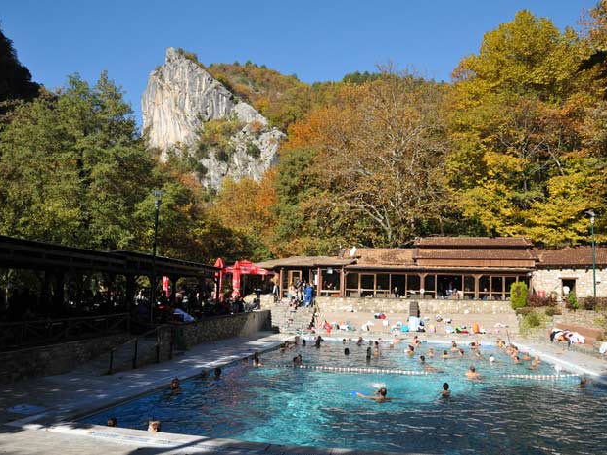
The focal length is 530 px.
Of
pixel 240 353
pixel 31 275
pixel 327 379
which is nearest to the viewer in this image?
pixel 327 379

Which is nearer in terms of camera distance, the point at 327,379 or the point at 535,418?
the point at 535,418

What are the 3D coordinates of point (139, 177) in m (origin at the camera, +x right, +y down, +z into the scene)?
(-11.06, -3.37, 35.88)

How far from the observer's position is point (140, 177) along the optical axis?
35906 millimetres

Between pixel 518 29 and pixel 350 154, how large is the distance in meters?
18.9

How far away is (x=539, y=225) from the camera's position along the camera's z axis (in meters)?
41.3

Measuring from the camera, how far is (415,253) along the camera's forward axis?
39409 millimetres

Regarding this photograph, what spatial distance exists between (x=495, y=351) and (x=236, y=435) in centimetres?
1720

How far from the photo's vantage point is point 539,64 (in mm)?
46177

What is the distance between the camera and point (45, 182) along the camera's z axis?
31.1 m

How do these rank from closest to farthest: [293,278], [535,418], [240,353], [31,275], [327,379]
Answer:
[535,418], [327,379], [240,353], [31,275], [293,278]

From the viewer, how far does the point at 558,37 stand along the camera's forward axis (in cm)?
4737

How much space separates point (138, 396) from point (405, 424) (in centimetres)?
614

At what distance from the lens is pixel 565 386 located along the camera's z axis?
16.2 meters

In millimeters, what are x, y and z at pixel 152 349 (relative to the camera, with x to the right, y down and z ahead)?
(-4874, 3944, 17134)

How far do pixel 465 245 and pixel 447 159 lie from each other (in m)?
10.2

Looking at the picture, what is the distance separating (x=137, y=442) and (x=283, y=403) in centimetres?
570

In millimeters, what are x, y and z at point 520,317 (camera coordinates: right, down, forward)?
(13125, 5449, 31918)

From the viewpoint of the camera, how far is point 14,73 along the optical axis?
53.7 meters

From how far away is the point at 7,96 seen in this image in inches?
1837

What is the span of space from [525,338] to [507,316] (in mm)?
4900

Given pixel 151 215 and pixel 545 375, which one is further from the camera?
pixel 151 215

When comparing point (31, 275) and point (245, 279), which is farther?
point (245, 279)
